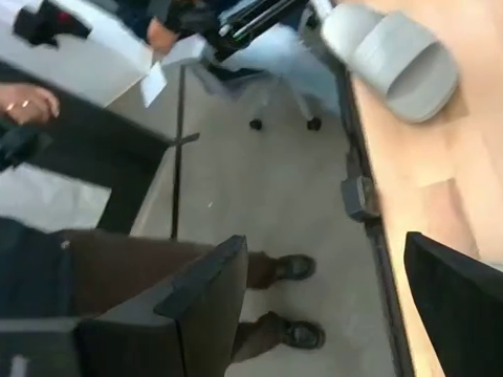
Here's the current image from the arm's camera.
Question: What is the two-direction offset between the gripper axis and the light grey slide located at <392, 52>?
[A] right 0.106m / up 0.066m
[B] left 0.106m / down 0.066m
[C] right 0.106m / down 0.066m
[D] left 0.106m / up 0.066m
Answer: [A]

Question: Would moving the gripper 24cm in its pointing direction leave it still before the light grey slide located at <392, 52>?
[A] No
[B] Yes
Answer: [B]

